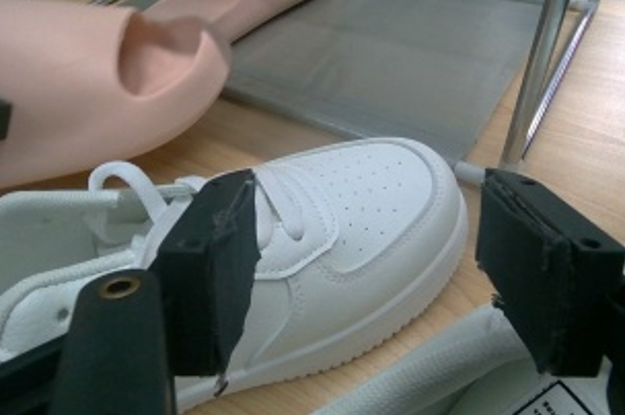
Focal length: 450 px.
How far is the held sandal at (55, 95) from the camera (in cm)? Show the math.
Actual size ≈ 10.1 cm
Endpoints: (36, 0), (71, 171)
Size in pixels = √((71 - 36)² + (171 - 0)²) = 175 px
Distance = focal length · actual size / size in pixels = 450 · 10.1 / 175 = 26.0 cm
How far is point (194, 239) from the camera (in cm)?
7.4
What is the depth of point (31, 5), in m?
0.256
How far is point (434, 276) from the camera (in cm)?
20.6
